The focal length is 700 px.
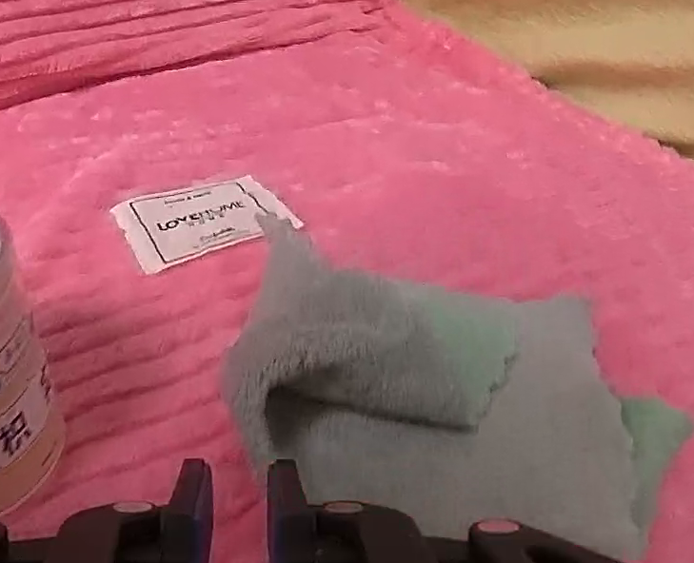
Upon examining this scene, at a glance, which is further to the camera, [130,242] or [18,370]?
[130,242]

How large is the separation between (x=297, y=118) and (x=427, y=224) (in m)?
0.152

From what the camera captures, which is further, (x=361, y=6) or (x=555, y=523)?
(x=361, y=6)

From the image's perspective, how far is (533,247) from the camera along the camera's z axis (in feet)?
1.108

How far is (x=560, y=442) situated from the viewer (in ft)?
0.715

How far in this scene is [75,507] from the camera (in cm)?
21.0

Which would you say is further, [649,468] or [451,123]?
[451,123]

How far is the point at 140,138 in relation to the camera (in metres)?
0.416

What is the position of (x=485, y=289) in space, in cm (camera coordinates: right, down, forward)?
(6.1, 0.3, 30.9)

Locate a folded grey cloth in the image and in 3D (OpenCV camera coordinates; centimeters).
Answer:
[439, 402], at (2.9, 3.7, 21.8)

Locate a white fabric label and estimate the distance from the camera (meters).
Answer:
(206,222), 0.354 meters

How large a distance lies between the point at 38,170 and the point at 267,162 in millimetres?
143

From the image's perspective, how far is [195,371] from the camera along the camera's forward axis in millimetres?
266

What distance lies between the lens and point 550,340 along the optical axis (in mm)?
264

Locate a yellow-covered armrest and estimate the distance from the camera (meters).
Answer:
[691, 46], 0.423 meters

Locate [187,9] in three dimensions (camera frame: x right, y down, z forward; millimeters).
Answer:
(-130, -231, 559)

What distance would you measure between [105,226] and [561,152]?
0.278 m

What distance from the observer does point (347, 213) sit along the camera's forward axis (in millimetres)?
361

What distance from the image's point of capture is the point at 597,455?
0.693 feet

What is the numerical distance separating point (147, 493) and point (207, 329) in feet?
0.278
